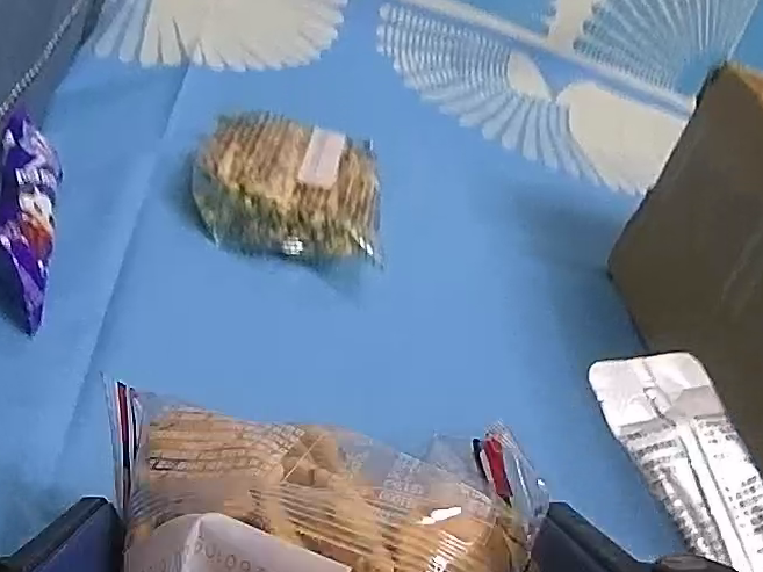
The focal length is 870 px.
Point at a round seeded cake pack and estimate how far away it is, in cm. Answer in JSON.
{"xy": [292, 190], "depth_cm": 35.3}
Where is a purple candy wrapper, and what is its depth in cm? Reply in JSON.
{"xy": [24, 219], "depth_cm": 28.8}
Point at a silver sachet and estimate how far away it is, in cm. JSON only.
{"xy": [704, 463], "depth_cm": 18.9}
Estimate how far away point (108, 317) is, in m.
0.302
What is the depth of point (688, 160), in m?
0.390
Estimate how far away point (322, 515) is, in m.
0.133
